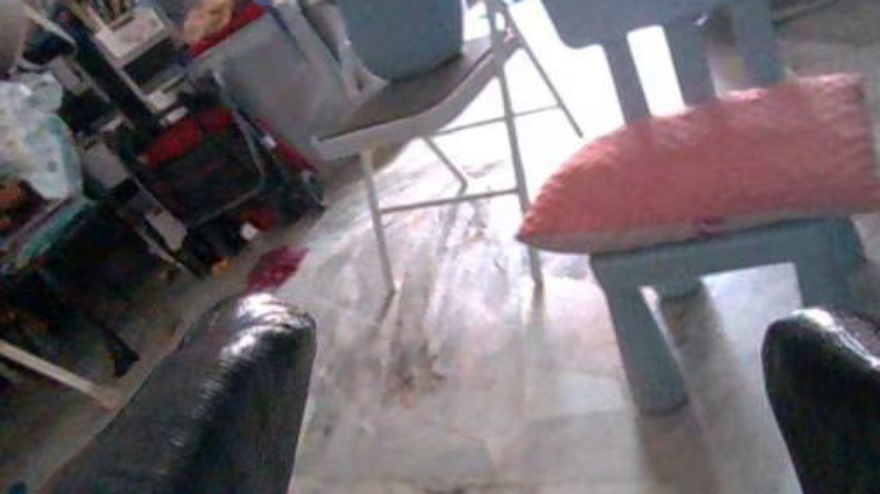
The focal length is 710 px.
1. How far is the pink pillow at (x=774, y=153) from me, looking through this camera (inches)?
31.3 in
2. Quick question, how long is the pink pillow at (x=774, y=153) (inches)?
15.4 in
